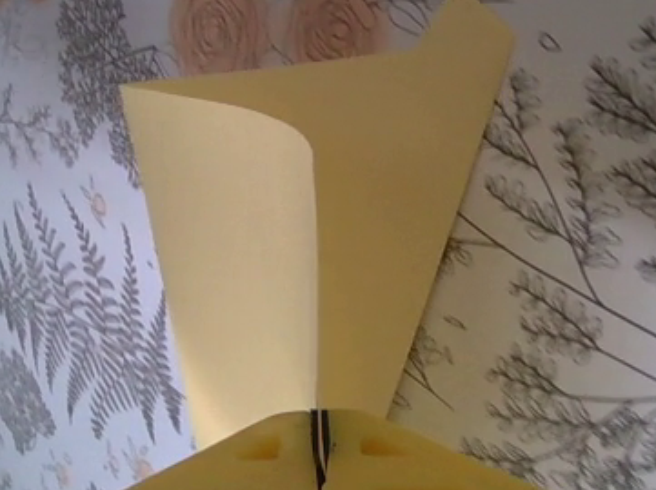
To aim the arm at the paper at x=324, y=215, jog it 0.1 inches right and 0.6 inches up.
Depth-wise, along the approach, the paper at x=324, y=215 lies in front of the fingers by 1.4 inches.
